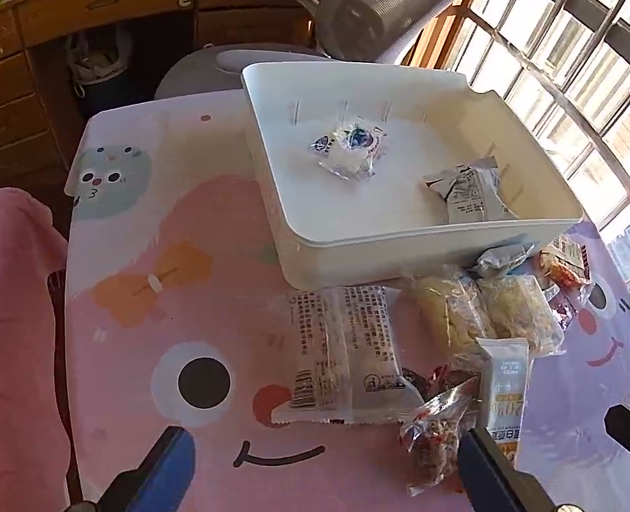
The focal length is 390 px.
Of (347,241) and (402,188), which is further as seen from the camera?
(402,188)

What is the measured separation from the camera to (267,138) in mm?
444

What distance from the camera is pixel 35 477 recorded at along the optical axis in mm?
376

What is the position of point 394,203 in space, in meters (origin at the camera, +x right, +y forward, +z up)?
(0.084, 0.416, 0.058)

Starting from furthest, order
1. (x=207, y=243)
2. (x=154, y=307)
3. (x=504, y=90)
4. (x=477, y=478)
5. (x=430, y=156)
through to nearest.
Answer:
1. (x=504, y=90)
2. (x=430, y=156)
3. (x=207, y=243)
4. (x=154, y=307)
5. (x=477, y=478)

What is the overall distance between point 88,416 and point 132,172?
0.260 metres

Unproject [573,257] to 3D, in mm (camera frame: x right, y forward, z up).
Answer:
(317, 413, 12)

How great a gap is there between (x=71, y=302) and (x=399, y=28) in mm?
630

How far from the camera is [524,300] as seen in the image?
1.024 feet

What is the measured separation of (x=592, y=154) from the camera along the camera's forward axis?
22.15 inches

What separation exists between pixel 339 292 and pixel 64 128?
133.0cm

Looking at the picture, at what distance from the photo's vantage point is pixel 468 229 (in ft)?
0.997

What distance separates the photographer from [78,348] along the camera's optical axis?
0.937 ft

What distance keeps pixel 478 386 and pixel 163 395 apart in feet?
0.804

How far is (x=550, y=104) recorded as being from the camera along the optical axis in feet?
2.069

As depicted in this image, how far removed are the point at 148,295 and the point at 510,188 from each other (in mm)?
420

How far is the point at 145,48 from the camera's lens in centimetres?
124.4

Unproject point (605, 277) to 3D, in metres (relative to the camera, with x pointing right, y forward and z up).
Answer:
(0.390, 0.429, -0.010)

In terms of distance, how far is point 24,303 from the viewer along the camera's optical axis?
1.637 ft

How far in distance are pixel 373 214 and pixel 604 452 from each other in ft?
1.175

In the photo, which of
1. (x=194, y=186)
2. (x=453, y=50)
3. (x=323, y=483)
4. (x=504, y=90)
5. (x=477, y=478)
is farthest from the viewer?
(x=453, y=50)

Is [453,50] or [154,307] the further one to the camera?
[453,50]

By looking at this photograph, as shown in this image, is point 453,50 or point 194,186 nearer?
point 194,186
